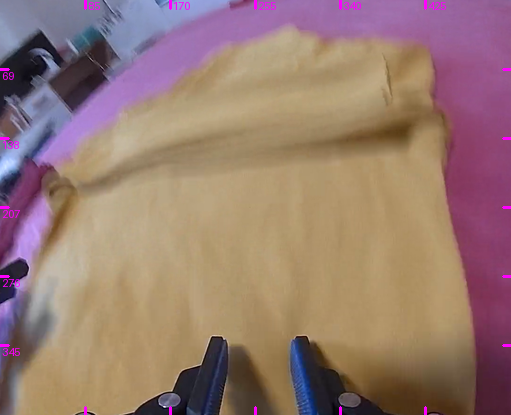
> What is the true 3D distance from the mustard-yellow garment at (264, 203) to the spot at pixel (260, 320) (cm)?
7.1
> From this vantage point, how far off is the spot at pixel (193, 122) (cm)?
25.7
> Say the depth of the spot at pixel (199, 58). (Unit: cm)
49.4
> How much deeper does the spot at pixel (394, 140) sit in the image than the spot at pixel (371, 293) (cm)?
5.2
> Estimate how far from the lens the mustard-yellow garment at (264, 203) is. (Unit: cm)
17.0
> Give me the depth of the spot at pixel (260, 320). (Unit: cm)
12.3
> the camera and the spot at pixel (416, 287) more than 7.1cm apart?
Yes
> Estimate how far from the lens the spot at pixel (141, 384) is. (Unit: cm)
12.1
